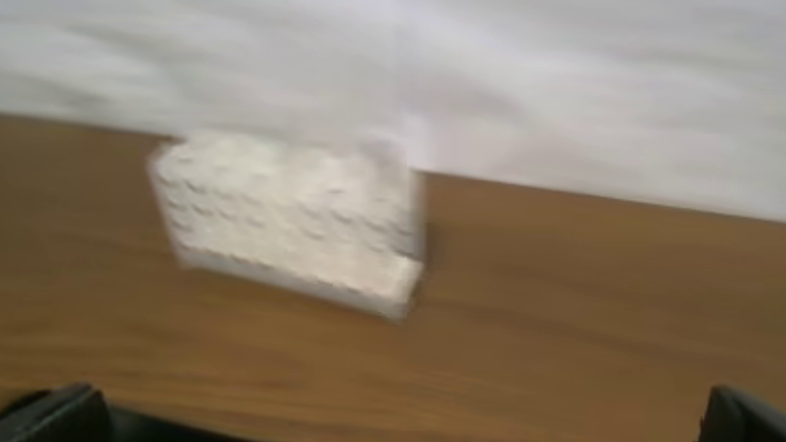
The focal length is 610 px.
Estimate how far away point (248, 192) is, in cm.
40.1
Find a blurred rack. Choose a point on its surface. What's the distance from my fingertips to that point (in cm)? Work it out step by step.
Where the fingertips would meet: at (405, 423), depth ≈ 9.9 cm
Blurred rack: at (298, 220), depth ≈ 40.3 cm
Forward = object depth − fingertip depth = 40.3 − 9.9 = 30.4 cm
Right of the fingertips ≈ -7.0 cm
Down from the fingertips ≈ -4.1 cm
Straight-line distance = √(forward² + right² + down²) = √(30.4² + (-7.0)² + (-4.1)²) = 31.5 cm
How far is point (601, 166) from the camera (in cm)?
51.8
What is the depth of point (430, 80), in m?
0.514
